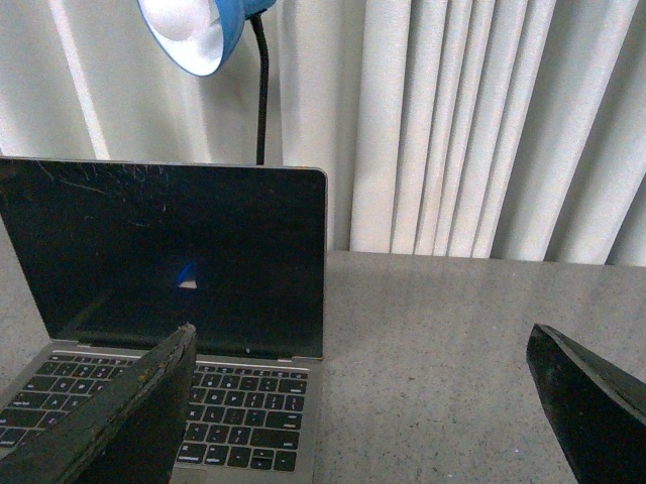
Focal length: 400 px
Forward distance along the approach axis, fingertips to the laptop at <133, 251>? 0.243 metres
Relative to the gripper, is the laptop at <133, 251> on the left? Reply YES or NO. YES
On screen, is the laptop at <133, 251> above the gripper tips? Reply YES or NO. YES
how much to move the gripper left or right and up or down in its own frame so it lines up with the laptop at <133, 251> left 0.185 metres, then down 0.120 metres
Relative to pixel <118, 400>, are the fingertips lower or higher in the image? higher
